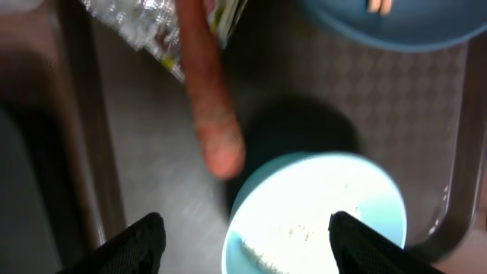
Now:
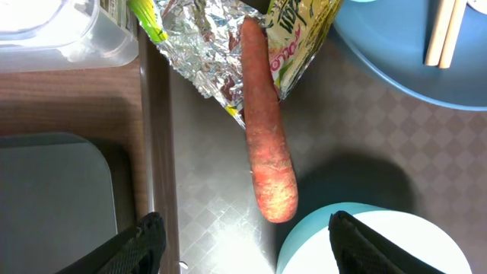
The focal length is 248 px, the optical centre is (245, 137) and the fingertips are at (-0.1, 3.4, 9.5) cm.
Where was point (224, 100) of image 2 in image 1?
[159, 51]
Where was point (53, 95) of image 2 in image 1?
out of view
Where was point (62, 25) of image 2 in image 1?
out of view
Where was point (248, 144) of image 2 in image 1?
[188, 98]
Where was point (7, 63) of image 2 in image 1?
out of view
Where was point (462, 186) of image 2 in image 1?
[400, 131]
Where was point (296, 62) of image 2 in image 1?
[230, 1]
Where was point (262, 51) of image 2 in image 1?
out of view
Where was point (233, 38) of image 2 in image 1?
out of view
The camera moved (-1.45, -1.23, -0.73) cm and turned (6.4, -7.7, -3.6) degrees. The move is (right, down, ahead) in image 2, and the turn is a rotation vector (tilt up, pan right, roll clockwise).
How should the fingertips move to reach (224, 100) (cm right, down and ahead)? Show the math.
Match in image 1: (159, 51)
Lens distortion: small
Corrected for the turn = (159, 51) rotated by (-6.4, 7.7, 3.6) degrees = (201, 80)
Disparity in x = 201 - 224 = -23 px
Pixels from centre = 201 - 245 = -44 px
Depth = (focal length · move right - pixels from centre · move ahead) / disparity = (248 · (-1.45) - (-44) · (-0.73)) / (-23) = (-359.6 - 32.12) / (-23) = -391.72 / (-23) = 17.0 cm
Right of the camera = (x - centre x) · depth / focal length = (224 - 245) · 17.0 / 248 = -1.4 cm
Down from the camera = (y - centre y) · depth / focal length = (100 - 137) · 17.0 / 248 = -2.5 cm
From the fingertips = (right, down, depth) - fingertips = (-1.4, -2.5, 17.0) - (-0.1, 3.4, 9.5) = (-1.3, -5.9, 7.5) cm
Would the fingertips close on that exact spot? no
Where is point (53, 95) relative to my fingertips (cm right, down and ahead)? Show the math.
Match in image 1: out of view, so can't triangulate
Estimated depth ≈ 16.5 cm
Right of the camera ≈ -13.0 cm
Down from the camera ≈ -2.8 cm
From the fingertips = (right, down, depth) - fingertips = (-13.0, -2.8, 16.5) - (-0.1, 3.4, 9.5) = (-12.9, -6.2, 7.0) cm
Would the fingertips close on that exact spot? no
